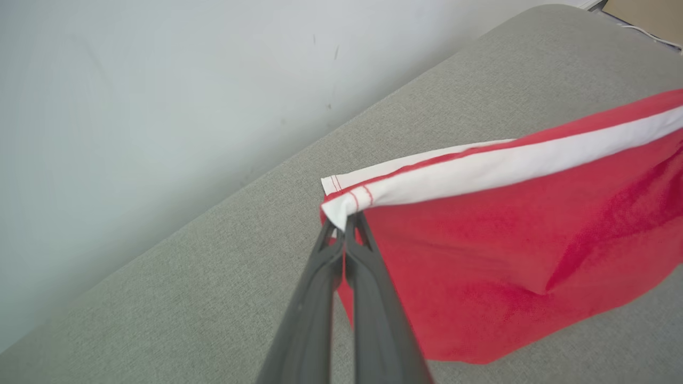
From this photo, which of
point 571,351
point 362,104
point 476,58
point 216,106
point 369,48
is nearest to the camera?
point 571,351

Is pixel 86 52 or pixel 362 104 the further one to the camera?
pixel 362 104

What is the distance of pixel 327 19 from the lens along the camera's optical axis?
326mm

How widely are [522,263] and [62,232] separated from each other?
1.719 ft

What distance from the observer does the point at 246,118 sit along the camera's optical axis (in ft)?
1.201

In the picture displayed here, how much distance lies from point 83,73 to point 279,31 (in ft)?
0.645

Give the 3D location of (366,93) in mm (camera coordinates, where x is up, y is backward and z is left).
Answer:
(162, -464, -49)

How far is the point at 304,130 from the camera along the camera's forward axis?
445mm

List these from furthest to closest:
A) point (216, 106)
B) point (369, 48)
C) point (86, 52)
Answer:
point (369, 48), point (216, 106), point (86, 52)

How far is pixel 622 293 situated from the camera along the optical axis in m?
0.194

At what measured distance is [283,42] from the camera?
316 millimetres

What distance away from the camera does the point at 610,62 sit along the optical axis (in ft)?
1.056

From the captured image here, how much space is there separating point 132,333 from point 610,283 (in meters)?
0.404

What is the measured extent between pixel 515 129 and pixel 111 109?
429 millimetres

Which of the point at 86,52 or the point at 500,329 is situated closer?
the point at 500,329

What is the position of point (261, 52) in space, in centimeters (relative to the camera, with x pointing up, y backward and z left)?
(15.8, -31.0, 9.2)

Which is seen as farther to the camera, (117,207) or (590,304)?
(117,207)

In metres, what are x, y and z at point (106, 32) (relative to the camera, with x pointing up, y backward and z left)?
(0.133, -0.219, 0.203)

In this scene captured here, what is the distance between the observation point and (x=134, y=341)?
220 mm

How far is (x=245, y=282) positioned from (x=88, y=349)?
15.8 centimetres

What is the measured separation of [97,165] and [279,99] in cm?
23.2

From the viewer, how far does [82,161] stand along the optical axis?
284 mm

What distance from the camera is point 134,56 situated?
244mm
